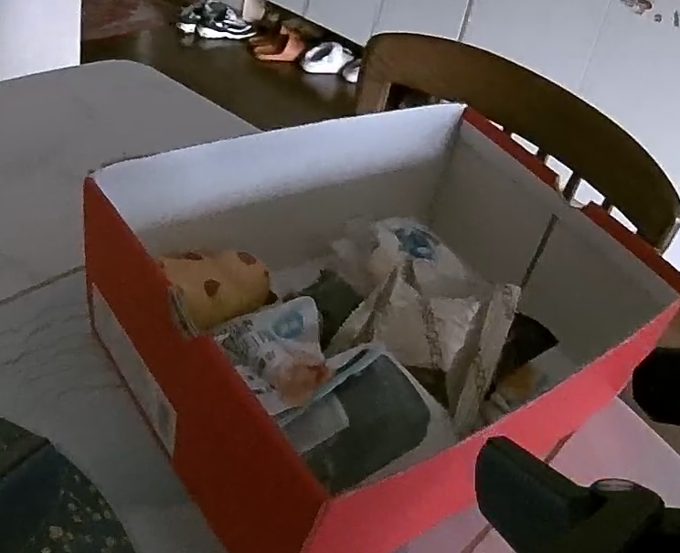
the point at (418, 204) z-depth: 20.3 in
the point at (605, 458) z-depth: 15.6 in
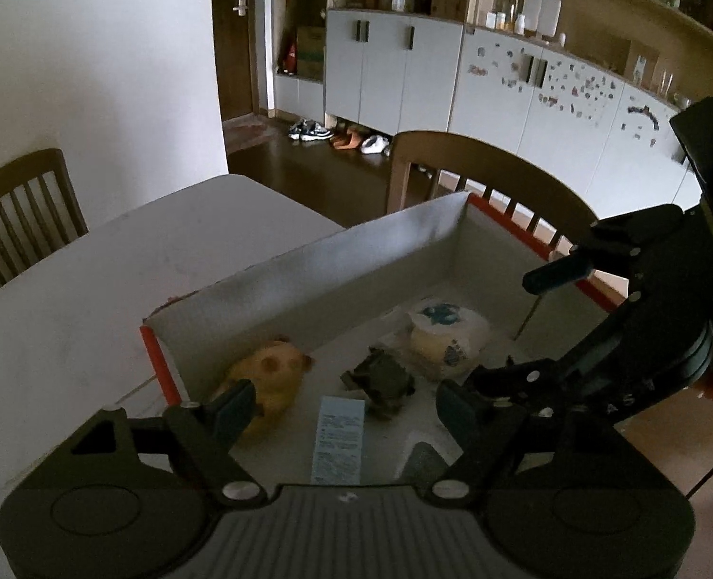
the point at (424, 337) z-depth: 10.3 in
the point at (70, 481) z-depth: 1.7 in
